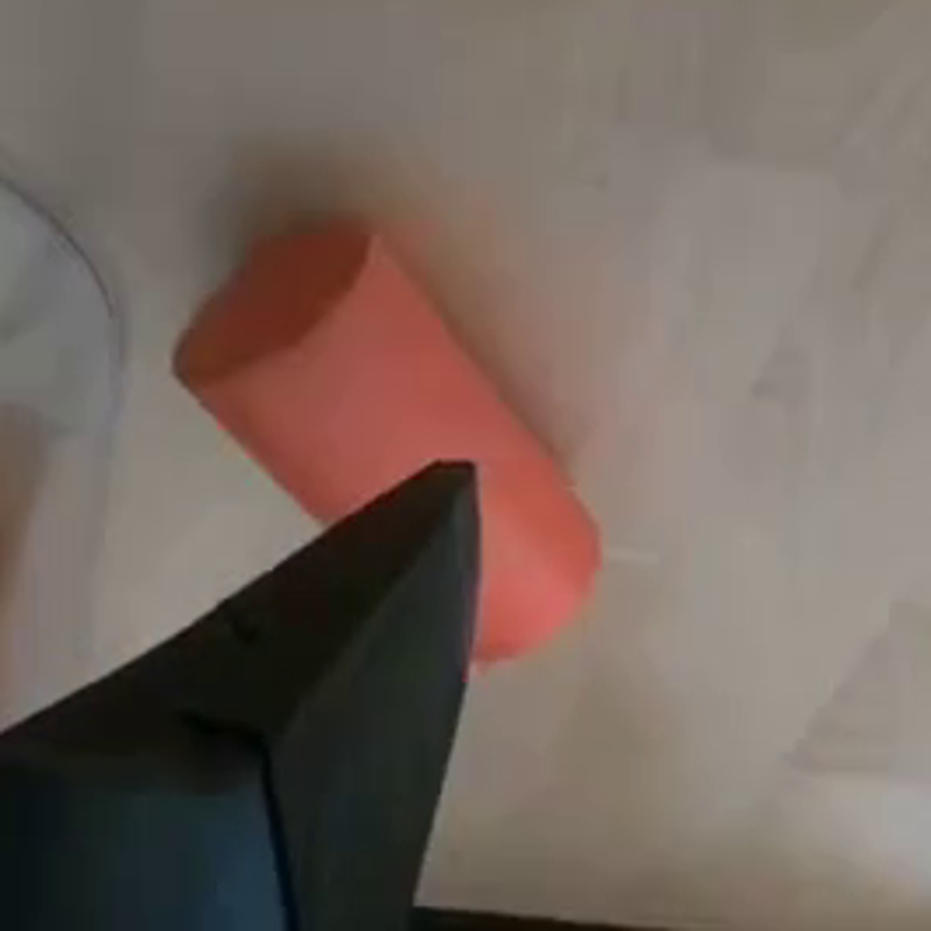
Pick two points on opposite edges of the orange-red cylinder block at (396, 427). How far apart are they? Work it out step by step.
Real span ≈ 6.8 cm
Edges: (235, 267), (577, 608)
Apparent span = sqrt((577 - 235)^2 + (608 - 267)^2) = 483 px
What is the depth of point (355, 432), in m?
0.143
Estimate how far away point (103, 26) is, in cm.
13.5
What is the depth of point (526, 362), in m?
0.168
